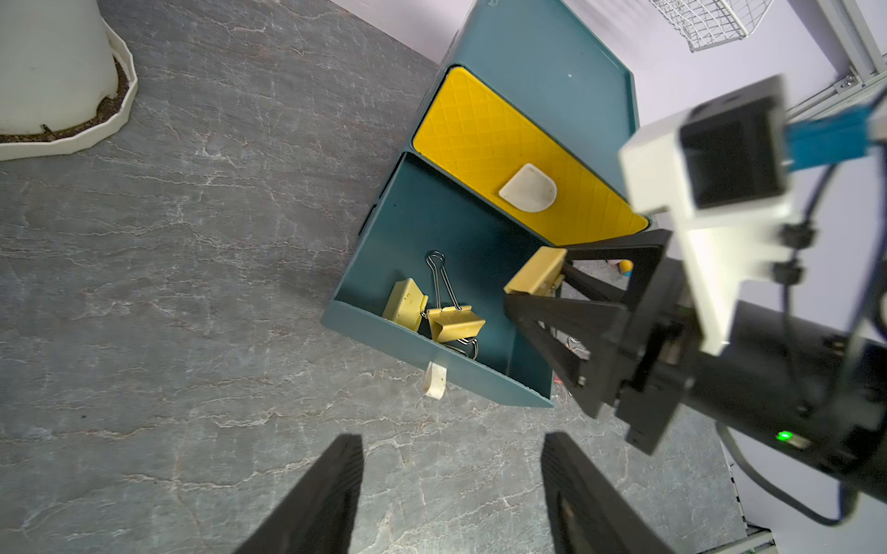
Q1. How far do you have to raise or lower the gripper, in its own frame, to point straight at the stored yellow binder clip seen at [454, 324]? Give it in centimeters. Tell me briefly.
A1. You'd move 8.1 centimeters down.

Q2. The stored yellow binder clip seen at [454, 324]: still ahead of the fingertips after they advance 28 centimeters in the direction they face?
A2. No

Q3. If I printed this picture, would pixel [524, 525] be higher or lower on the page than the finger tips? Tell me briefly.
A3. In the picture, pixel [524, 525] appears lower than the finger tips.

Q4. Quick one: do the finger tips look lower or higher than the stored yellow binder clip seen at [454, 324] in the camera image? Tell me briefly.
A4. The finger tips are lower in the camera image.

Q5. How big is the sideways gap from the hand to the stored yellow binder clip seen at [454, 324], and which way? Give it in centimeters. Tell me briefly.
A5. That's 0.7 centimeters to the right.

